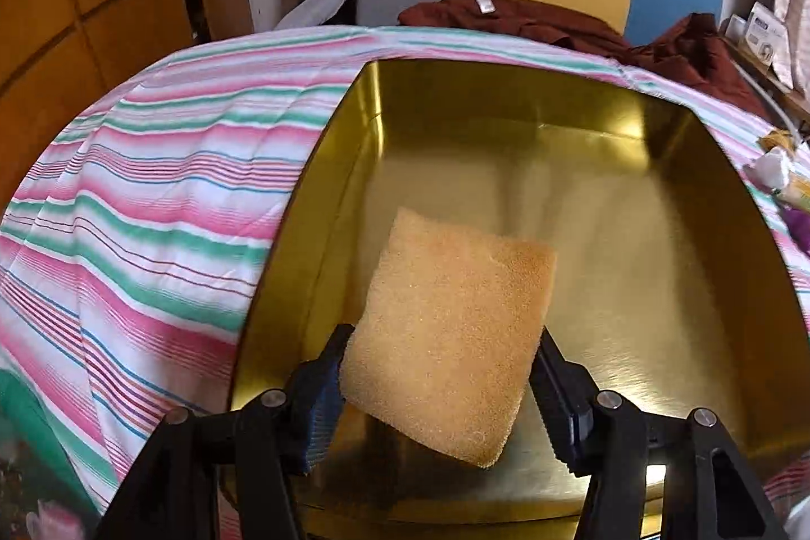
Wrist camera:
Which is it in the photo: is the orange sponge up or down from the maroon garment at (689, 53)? down
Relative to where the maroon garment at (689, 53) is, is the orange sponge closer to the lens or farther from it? closer
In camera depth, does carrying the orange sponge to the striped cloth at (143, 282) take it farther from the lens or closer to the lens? farther
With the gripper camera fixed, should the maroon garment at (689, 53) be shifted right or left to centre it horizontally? left
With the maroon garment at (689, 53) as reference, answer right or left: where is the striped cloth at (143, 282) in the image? left
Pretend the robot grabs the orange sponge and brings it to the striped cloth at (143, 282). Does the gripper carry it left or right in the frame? left
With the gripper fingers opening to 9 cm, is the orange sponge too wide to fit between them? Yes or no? no
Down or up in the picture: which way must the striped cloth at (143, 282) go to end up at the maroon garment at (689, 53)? up
